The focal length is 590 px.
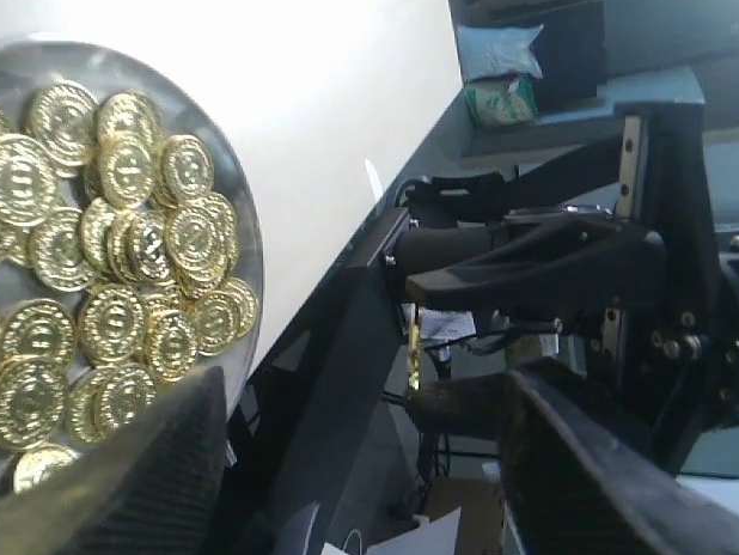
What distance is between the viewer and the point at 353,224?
19.56 inches

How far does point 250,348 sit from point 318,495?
0.738 ft

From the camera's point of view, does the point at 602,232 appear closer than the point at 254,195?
Yes

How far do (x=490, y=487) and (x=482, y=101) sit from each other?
196.0cm

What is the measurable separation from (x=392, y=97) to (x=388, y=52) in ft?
0.144

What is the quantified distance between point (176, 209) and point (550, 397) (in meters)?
0.233

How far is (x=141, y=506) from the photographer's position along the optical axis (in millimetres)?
78

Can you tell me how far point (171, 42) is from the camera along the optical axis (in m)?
0.300

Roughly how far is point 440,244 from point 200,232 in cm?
23.6

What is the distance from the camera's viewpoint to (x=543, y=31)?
281.6 centimetres

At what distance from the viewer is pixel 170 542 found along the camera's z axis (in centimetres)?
9.1

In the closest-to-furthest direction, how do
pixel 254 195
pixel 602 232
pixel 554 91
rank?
pixel 602 232 → pixel 254 195 → pixel 554 91

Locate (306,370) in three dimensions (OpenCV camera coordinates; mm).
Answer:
(-51, 76, 484)

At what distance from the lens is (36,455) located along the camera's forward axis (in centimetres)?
22.4

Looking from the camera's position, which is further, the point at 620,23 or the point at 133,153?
the point at 620,23

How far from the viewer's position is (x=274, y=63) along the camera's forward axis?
38.8 centimetres

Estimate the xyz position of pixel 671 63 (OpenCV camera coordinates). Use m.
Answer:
(1.403, -0.994, 2.738)

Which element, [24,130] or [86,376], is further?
[86,376]

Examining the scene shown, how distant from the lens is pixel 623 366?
0.218 m

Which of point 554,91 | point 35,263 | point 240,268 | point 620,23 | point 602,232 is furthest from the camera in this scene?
point 554,91

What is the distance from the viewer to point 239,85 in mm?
354

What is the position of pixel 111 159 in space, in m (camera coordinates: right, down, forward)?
(-0.112, -0.051, 0.254)

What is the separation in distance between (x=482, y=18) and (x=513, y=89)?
39.8 cm
